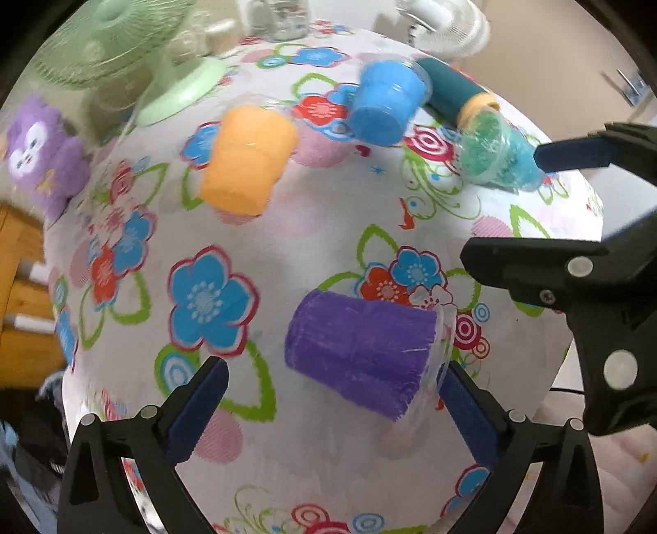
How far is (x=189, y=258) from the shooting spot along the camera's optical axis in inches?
7.67

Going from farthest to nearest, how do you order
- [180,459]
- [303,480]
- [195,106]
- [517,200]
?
[195,106] → [517,200] → [303,480] → [180,459]

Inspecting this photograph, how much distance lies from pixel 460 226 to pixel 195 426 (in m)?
0.230

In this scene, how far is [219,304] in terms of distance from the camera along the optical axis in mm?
185

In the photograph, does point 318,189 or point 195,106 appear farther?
point 195,106

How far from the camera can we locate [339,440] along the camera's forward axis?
0.162 meters

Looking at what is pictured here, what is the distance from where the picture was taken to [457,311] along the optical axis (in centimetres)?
18.0

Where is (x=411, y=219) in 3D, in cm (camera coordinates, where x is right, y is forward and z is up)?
(6.7, 19.8, 5.6)

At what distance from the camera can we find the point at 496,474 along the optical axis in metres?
0.041

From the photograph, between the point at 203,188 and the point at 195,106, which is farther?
the point at 195,106

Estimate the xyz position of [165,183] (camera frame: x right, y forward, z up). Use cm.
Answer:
(-18.1, 21.5, 11.3)

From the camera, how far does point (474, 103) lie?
6.81 inches

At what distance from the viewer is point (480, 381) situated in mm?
167

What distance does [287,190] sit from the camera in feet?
0.676

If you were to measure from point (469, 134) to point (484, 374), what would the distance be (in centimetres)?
22.3

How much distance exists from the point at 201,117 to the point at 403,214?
0.278 m

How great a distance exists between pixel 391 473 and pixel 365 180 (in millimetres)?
246
